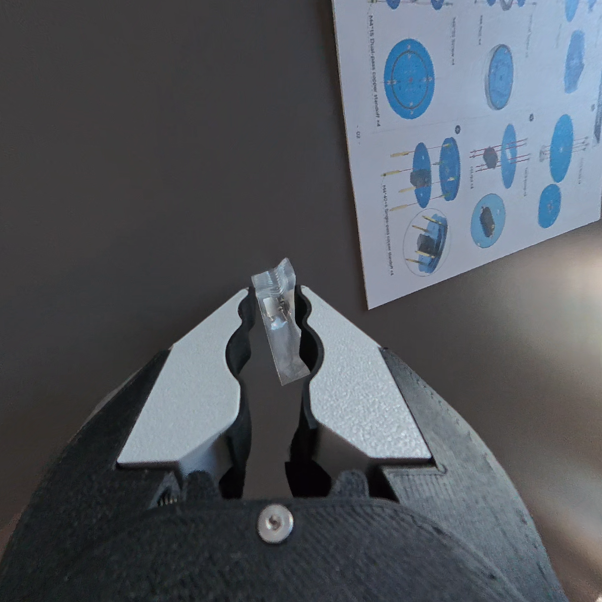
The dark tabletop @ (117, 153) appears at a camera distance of 0.125 m.
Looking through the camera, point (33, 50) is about 0.108 m away.
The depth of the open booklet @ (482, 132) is 0.224 m.
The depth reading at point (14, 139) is 0.109 m.
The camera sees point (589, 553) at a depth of 0.531 m.
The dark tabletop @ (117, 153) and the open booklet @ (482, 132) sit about 0.233 m from each other.
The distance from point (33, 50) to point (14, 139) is 0.033 m.
